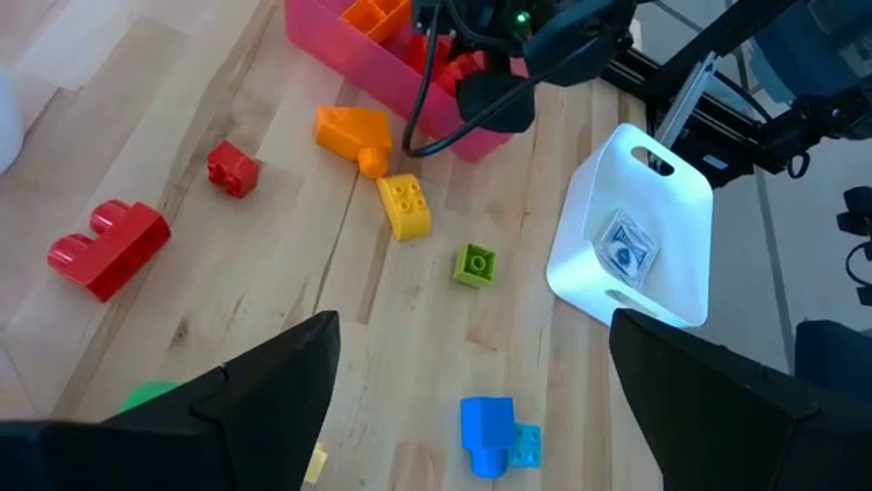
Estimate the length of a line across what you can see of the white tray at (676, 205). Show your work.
Physical size ~ 16.1 cm
Opposite edges: (559, 220), (712, 230)
Size in the image = sqrt((712 - 559)**2 + (230 - 220)**2) = 153 px
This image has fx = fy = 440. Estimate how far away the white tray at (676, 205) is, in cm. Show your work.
Depth = focal length * physical size / size in the image = 440 * 16.1 / 153 = 46.3 cm
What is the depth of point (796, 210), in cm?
237.2
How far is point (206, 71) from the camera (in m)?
0.38
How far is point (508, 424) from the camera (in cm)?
34.5
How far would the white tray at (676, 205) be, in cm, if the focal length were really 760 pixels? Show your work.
Depth = focal length * physical size / size in the image = 760 * 16.1 / 153 = 80.0 cm
